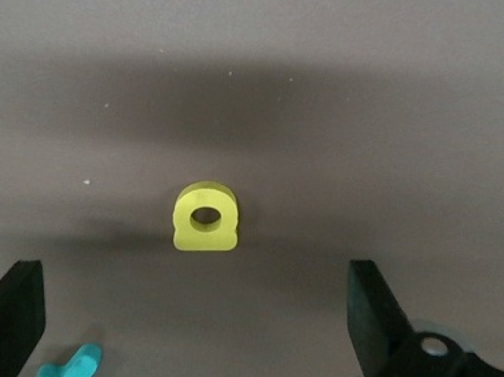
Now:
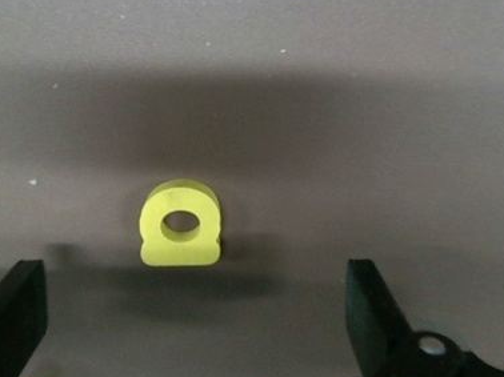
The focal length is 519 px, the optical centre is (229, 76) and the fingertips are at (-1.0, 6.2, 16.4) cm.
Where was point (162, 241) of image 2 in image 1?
[190, 231]
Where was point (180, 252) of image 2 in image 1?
[205, 240]
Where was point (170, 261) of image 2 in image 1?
[196, 247]
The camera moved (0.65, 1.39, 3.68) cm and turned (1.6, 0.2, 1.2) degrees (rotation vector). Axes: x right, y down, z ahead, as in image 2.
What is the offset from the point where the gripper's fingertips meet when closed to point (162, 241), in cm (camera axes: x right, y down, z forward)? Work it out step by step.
Match in image 1: (190, 231)
Lens distortion: small
Without the rotation = (190, 231) rotated by (-1.6, -0.2, -1.2) degrees = (191, 248)
Parallax in x = 191 - 162 = 29 px
Pixels from centre = 191 - 229 = -38 px
Depth = (focal length * move right - pixels from centre * move ahead) / parallax = (519 * 0.65 - (-38) * 3.68) / 29 = (337.35 - (-139.84)) / 29 = 477.19 / 29 = 16.5 cm
Right of the camera = (x - centre x) * depth / focal length = (162 - 229) * 16.5 / 519 = -2.1 cm
Down from the camera = (y - centre y) * depth / focal length = (241 - 76) * 16.5 / 519 = 5.2 cm
From the fingertips = (right, down, depth) - fingertips = (-2.1, 5.2, 16.5) - (-1.0, 6.2, 16.4) = (-1.1, -1.0, 0.1) cm
Between the fingers? maybe
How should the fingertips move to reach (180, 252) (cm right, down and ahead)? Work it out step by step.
Match in image 1: (205, 240)
Lens distortion: small
Without the rotation = (205, 240) rotated by (-1.6, -0.2, -1.2) degrees = (207, 257)
Parallax in x = 207 - 180 = 27 px
Pixels from centre = 207 - 229 = -22 px
Depth = (focal length * move right - pixels from centre * move ahead) / parallax = (519 * 0.65 - (-22) * 3.68) / 27 = (337.35 - (-80.96)) / 27 = 418.31 / 27 = 15.5 cm
Right of the camera = (x - centre x) * depth / focal length = (180 - 229) * 15.5 / 519 = -1.5 cm
Down from the camera = (y - centre y) * depth / focal length = (252 - 76) * 15.5 / 519 = 5.3 cm
From the fingertips = (right, down, depth) - fingertips = (-1.5, 5.3, 15.5) - (-1.0, 6.2, 16.4) = (-0.5, -0.9, -0.9) cm
Between the fingers? maybe
